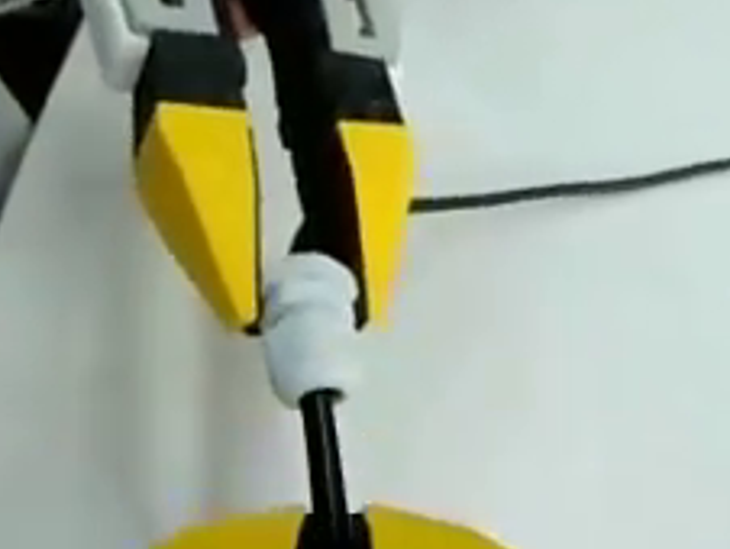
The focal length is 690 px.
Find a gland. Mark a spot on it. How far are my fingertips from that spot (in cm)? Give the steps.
Where the fingertips would meet: pixel (323, 491), depth ≈ 12.5 cm
Gland: pixel (308, 318), depth ≈ 13.4 cm
Ahead = object depth − fingertip depth = 13.4 − 12.5 = 0.9 cm
Right of the fingertips ≈ -0.3 cm
Down from the fingertips ≈ -3.4 cm
Straight-line distance = √(ahead² + right² + down²) = √(0.9² + (-0.3)² + (-3.4)²) = 3.5 cm
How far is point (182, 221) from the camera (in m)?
0.144
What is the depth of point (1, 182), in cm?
35.0
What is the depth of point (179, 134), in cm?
14.5
